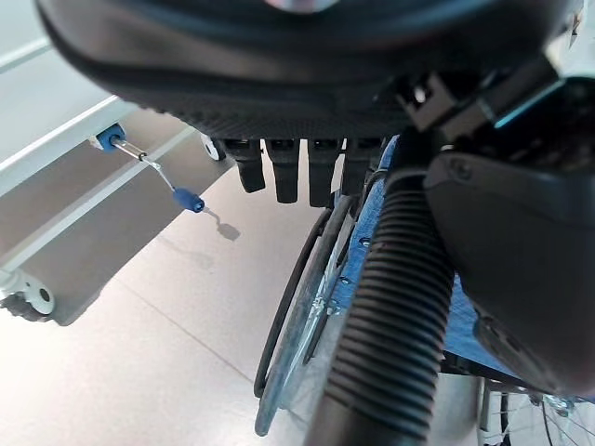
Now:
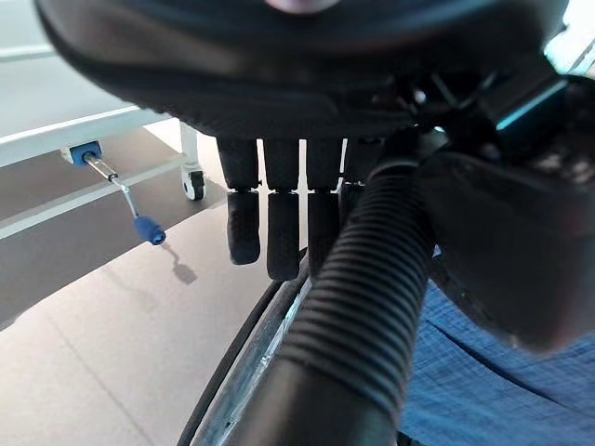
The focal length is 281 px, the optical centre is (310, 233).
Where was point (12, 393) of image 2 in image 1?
[117, 350]
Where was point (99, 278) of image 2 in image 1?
[157, 247]
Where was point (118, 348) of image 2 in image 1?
[190, 302]
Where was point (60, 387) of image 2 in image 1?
[154, 339]
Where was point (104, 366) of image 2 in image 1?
[183, 317]
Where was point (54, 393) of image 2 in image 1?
[150, 344]
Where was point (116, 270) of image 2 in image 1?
[170, 238]
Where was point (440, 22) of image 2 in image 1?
on the gripper
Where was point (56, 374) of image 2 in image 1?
[147, 330]
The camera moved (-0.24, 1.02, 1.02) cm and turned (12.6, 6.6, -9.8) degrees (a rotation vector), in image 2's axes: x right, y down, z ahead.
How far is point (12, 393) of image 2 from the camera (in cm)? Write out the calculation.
In image 1: (117, 350)
Lens distortion: too large to triangulate
Depth by eye ≈ 50.5 cm
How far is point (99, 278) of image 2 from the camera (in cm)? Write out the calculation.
In image 1: (157, 247)
Lens distortion: small
Corrected for the turn = (157, 247) rotated by (-12.6, -6.6, 9.8) degrees = (101, 281)
Disparity in y = 281 - 278 = 3 px, too small to triangulate
Depth by eye ≈ 68.7 cm
